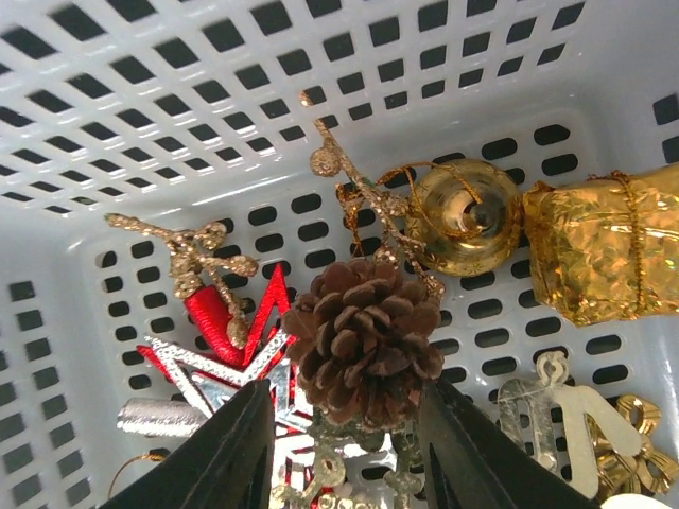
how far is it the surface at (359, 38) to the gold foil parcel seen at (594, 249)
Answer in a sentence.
The gold foil parcel seen at (594, 249) lies at a distance from the surface at (359, 38) of about 7.1 cm.

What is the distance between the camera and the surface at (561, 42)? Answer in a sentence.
The surface at (561, 42) appears at a camera distance of 10.4 cm.

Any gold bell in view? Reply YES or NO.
YES.

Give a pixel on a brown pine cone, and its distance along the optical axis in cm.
(361, 339), 10.1 cm

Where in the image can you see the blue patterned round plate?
I don't see the blue patterned round plate anywhere in the frame.

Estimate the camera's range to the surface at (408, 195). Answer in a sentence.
The distance between the camera and the surface at (408, 195) comes out to 13.3 cm.

